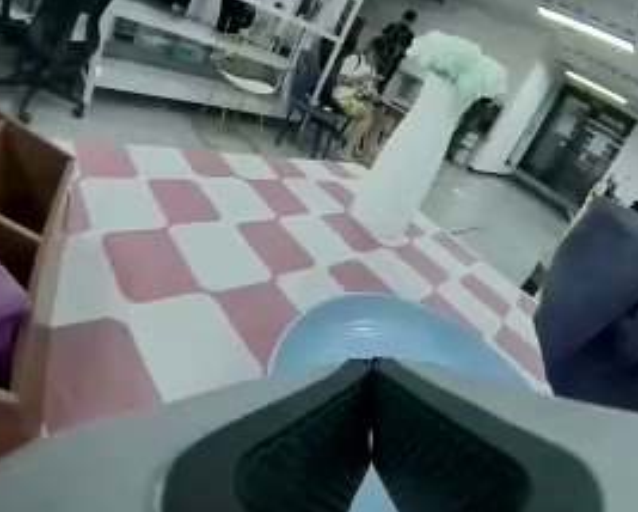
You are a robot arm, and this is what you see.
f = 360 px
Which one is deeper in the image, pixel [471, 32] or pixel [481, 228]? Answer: pixel [471, 32]
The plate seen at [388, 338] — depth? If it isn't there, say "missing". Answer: about 0.33m
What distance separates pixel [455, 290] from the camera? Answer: about 0.47m
